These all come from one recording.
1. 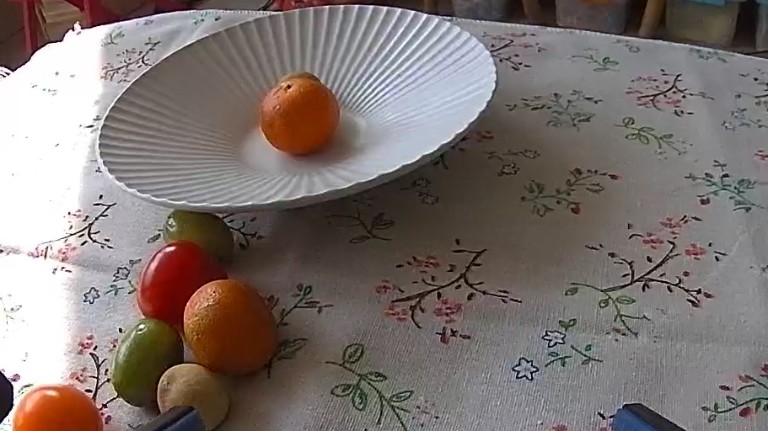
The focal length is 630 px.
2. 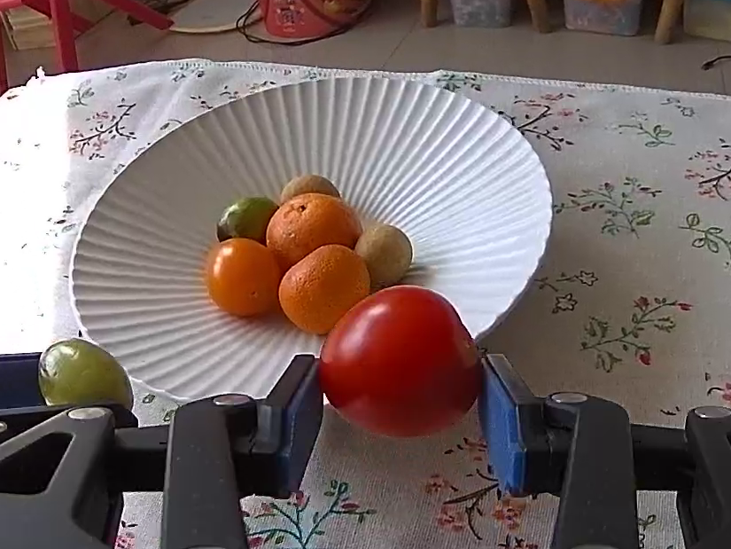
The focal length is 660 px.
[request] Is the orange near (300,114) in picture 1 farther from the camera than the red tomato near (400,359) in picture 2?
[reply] Yep
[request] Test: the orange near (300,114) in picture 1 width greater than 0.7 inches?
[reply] Yep
